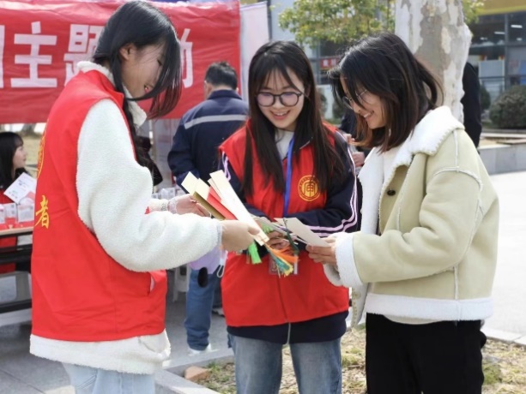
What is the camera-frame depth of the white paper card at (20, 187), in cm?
535.9
